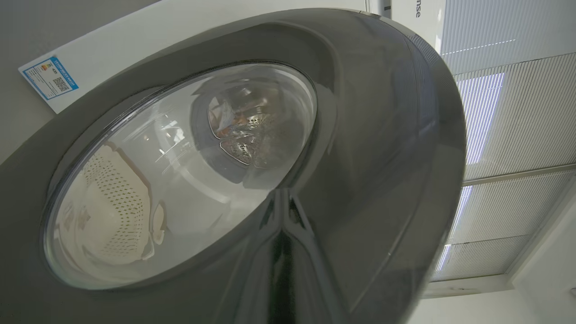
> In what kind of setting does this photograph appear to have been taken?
It appears to have been taken indoors, in a room with a panelled ceiling.
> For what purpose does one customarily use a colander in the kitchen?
Draining water from food
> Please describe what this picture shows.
The picture shows a tilted, close-up view of a dark grey panel with an oval, glass-like window, through which a pale perforated part is visible, with dark gripper jaws in the foreground.
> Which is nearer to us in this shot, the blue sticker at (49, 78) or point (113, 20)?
point (113, 20)
